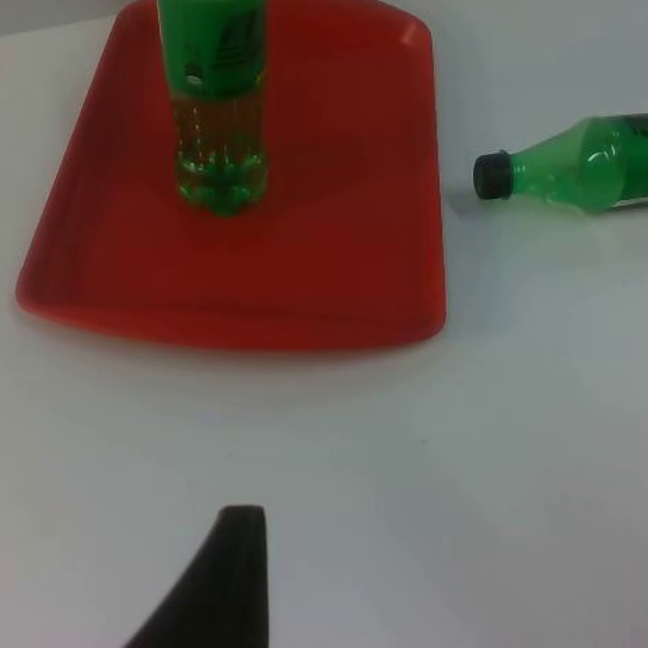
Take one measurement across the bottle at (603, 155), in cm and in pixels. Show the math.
Real size ≈ 5.9 cm
Edge pixels: (601, 117), (608, 209)
Size in the image = √((608 - 601)² + (209 - 117)²) = 92 px
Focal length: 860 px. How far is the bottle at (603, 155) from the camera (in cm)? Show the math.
Depth = focal length × real size / size in the image = 860 × 5.9 / 92 = 55.2 cm
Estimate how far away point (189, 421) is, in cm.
46.6
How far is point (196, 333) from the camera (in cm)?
47.4
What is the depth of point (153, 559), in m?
0.41
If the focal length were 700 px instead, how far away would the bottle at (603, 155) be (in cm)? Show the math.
Depth = focal length × real size / size in the image = 700 × 5.9 / 92 = 44.9 cm
